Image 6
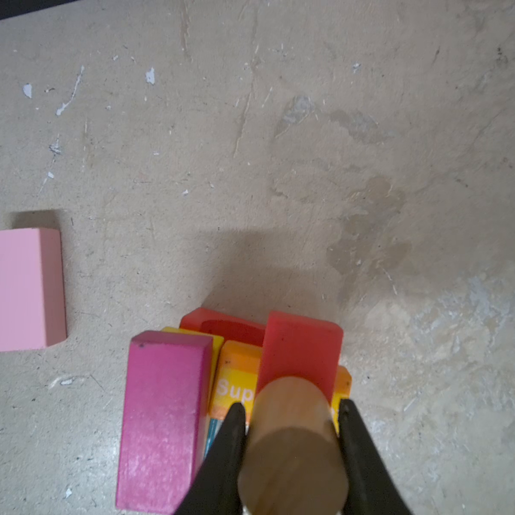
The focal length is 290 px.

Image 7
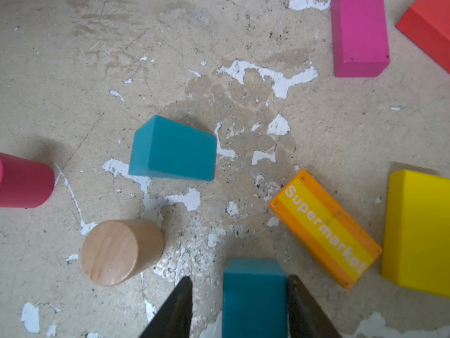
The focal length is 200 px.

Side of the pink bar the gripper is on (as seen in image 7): left
